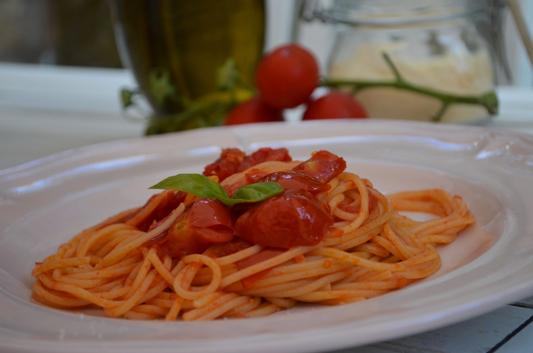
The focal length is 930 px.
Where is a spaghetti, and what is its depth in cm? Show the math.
Pixel: (246, 264)
Edges: (34, 277), (473, 219)
Apparent size = sqrt((473 - 34)^2 + (277 - 219)^2) = 443 px
True size: about 15.6 cm
Depth = focal length * true size / apparent size = 930 * 15.6 / 443 = 32.7 cm
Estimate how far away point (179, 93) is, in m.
0.591
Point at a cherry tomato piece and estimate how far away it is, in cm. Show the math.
Pixel: (285, 221)
Edges: (236, 227), (330, 215)
Apparent size = sqrt((330 - 236)^2 + (227 - 215)^2) = 95 px
True size: about 3.2 cm
Depth = focal length * true size / apparent size = 930 * 3.2 / 95 = 31.3 cm
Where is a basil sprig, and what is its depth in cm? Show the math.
Pixel: (217, 191)
Edges: (150, 186), (279, 193)
Apparent size = sqrt((279 - 150)^2 + (193 - 186)^2) = 129 px
True size: about 4.5 cm
Depth = focal length * true size / apparent size = 930 * 4.5 / 129 = 32.4 cm
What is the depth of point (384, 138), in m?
0.434
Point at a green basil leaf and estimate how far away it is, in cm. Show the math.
Pixel: (194, 185)
Edges: (150, 186), (226, 193)
Apparent size = sqrt((226 - 150)^2 + (193 - 186)^2) = 76 px
True size: about 2.7 cm
Depth = focal length * true size / apparent size = 930 * 2.7 / 76 = 33.0 cm
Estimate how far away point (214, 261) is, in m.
0.316
